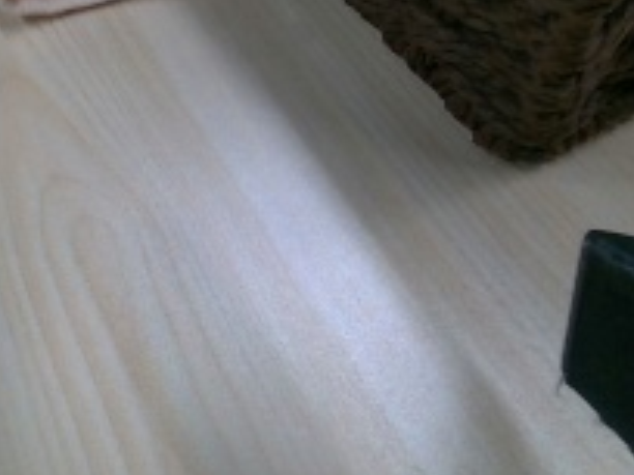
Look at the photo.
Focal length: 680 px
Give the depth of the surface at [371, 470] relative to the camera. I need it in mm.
123
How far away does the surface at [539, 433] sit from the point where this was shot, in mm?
127
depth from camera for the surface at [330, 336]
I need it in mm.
133
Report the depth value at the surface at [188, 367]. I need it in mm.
129
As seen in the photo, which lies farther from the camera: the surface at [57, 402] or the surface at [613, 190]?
surface at [613, 190]
